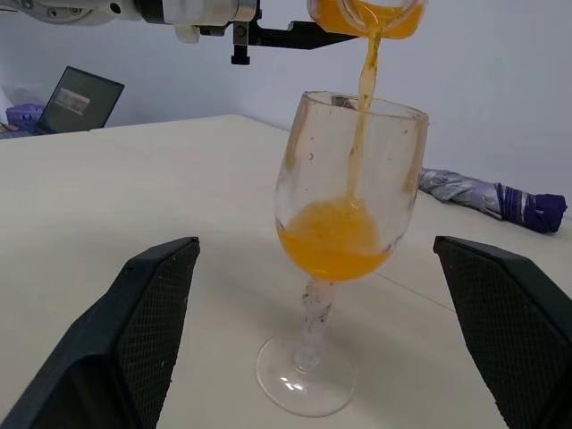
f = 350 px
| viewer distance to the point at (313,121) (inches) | 6.2 |
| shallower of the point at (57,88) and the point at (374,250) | point at (374,250) |
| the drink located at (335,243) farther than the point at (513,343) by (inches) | 4.0 |
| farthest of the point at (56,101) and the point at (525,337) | point at (56,101) |
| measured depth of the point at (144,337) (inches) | 2.6 |
